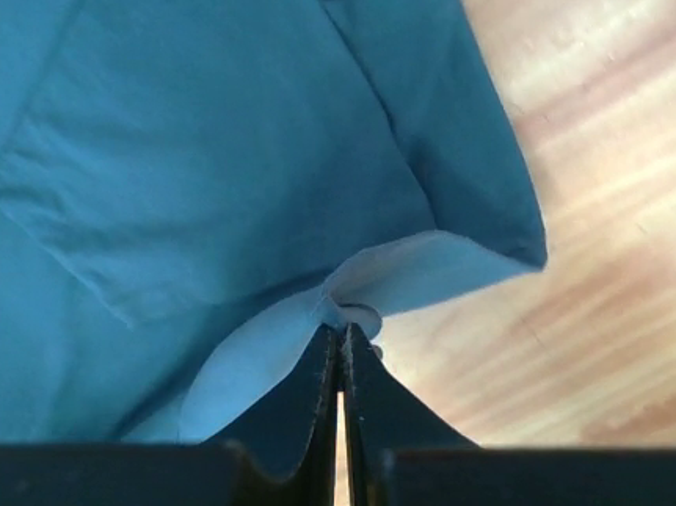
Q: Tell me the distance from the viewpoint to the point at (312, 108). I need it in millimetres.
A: approx. 282 millimetres
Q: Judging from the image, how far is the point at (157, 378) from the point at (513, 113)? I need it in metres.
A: approx. 0.263 metres
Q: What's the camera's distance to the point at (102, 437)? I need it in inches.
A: approx. 16.3 inches
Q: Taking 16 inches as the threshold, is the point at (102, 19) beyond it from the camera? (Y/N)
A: N
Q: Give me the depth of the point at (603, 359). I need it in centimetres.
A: approx. 32.9 centimetres
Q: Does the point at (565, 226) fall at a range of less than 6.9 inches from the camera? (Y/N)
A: N
